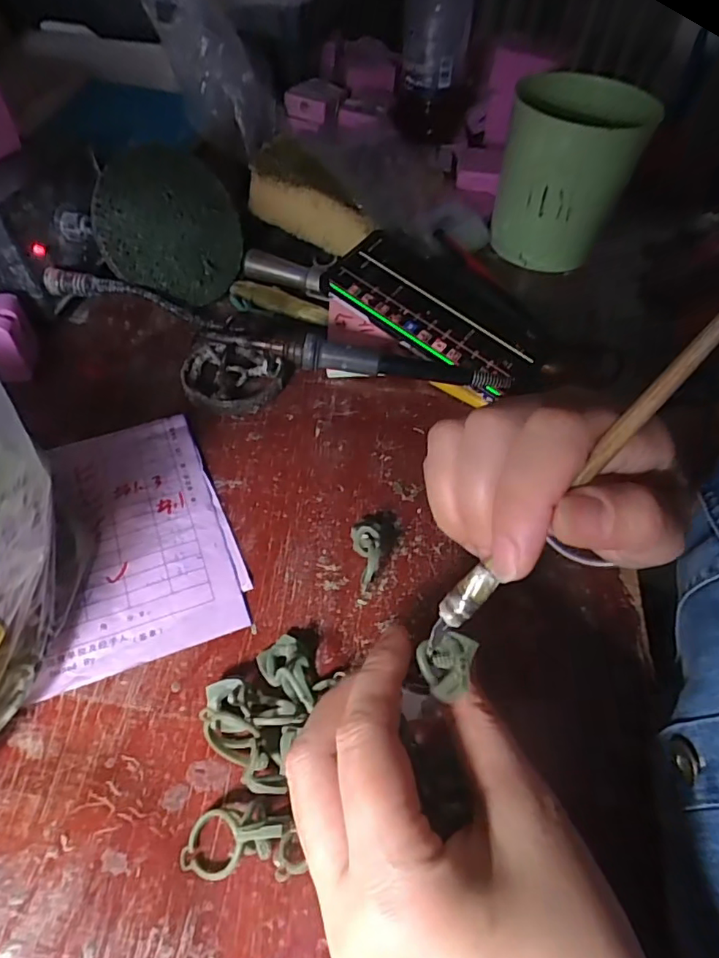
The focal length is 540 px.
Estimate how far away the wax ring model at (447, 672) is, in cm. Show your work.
Endpoints: (447, 631), (447, 704)
True size ≈ 2.5 cm
Size in the image = 704 − 631 = 73 px
Distance = focal length × true size / size in the image = 540 × 2.5 / 73 = 18.5 cm
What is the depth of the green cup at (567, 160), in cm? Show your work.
Endpoints: (595, 75), (556, 273)
True size ≈ 18.1 cm
Size in the image = √((595 − 556)² + (273 − 75)²) = 202 px
Distance = focal length × true size / size in the image = 540 × 18.1 / 202 = 48.4 cm
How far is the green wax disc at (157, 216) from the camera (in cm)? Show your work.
Endpoints: (166, 146), (167, 298)
True size ≈ 11.2 cm
Size in the image = √((167 − 166)² + (298 − 146)²) = 152 px
Distance = focal length × true size / size in the image = 540 × 11.2 / 152 = 39.8 cm
